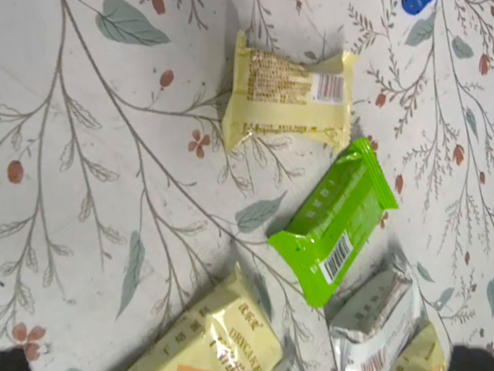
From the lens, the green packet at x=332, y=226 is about two hundred forty-three millimetres away.
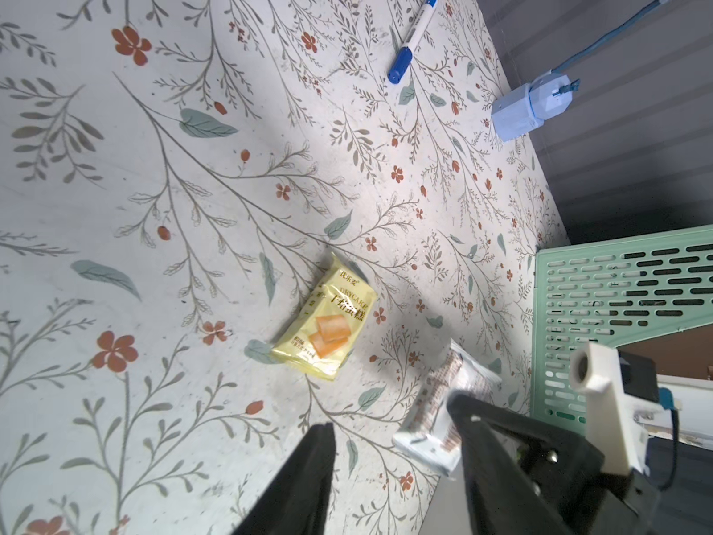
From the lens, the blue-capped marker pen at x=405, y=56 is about three hundred thirteen millimetres away.
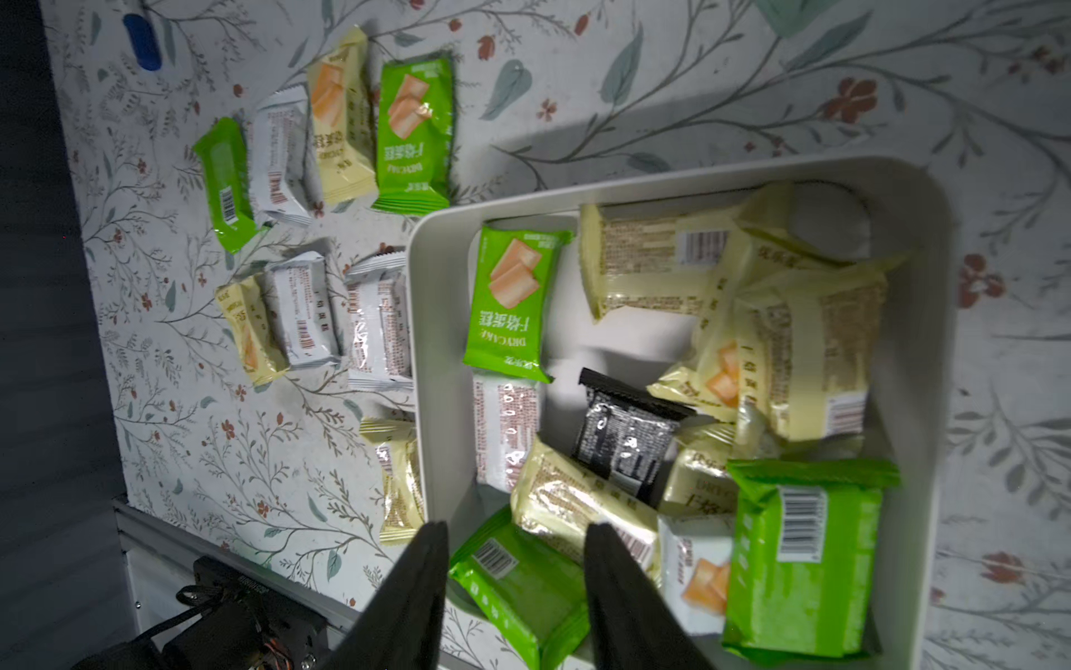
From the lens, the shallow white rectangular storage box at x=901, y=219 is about one hundred twenty-three millimetres away.
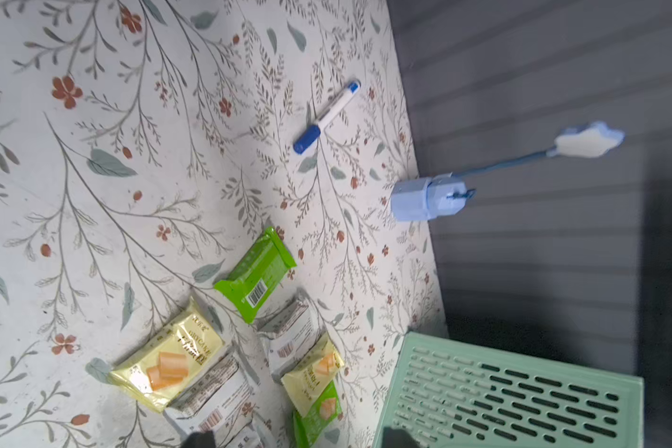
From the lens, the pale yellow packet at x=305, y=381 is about three hundred sixty-one millimetres away.
